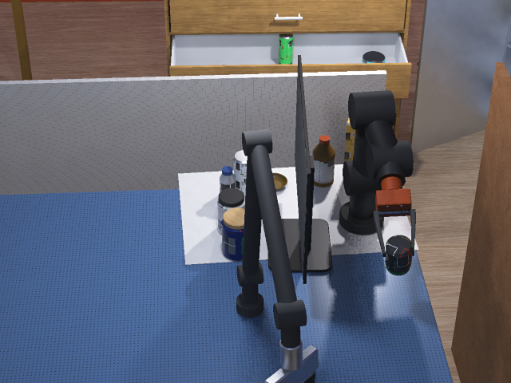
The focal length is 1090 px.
please estimate depth for the bottle at 323,163
Roughly is fine. Reply in plain English.
Somewhere near 10 feet.
Estimate depth: the jar at 233,234. Roughly is fine. Reply in plain English.
Roughly 9 feet.
Depth to the spot at 495,120, please. Roughly is fine. Reply in plain English.
Somewhere near 10 feet.
What is the depth value of the spot at 287,221? Roughly is fine. Reply in plain English.
Looks like 10 feet.
What distance is the spot at 314,265 from the camera at? Roughly is fine. Reply in plain English.
It's 9 feet away.
What depth would a depth sensor at the camera report for the spot at 252,234? Roughly is fine. Reply in plain English.
Looks like 8 feet.
please estimate depth for the spot at 326,251
Roughly is fine. Reply in plain English.
Its depth is about 10 feet.
Which lies at the greater depth: the spot at 270,296 or the spot at 278,258? Reply in plain English.
The spot at 270,296.
